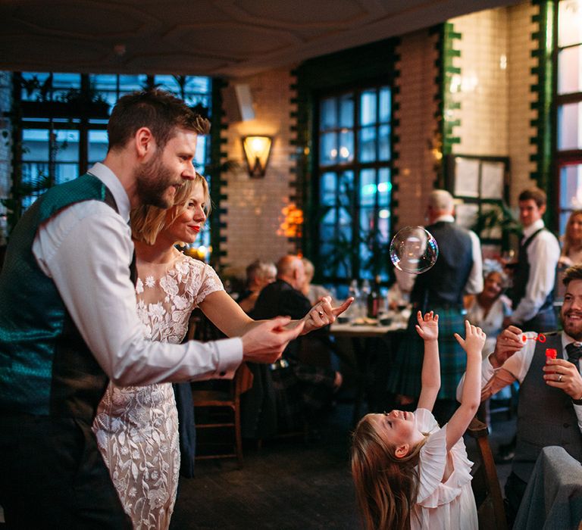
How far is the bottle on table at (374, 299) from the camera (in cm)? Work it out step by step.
Endpoints: (377, 275), (371, 318)
Real span ≈ 35.7 cm
Span in the image = √((377 - 371)² + (318 - 275)²) = 43 px
Focal length ≈ 700 px
Depth = focal length · real span / span in the image = 700 · 35.7 / 43 = 581.2 cm
